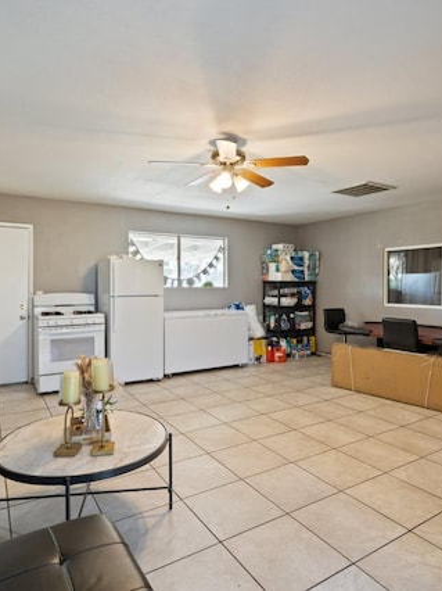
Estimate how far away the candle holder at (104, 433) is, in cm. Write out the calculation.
Endpoints: (102, 392), (102, 456)
Real span: about 35.0 cm
Apparent span = 456 - 392 = 64 px
Focal length: about 390 px
Depth = focal length * real span / apparent span = 390 * 35.0 / 64 = 213.3 cm
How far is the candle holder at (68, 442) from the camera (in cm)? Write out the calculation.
Endpoints: (73, 404), (59, 458)
Real span: about 29.8 cm
Apparent span = sqrt((73 - 59)^2 + (458 - 404)^2) = 56 px
Depth = focal length * real span / apparent span = 390 * 29.8 / 56 = 207.5 cm
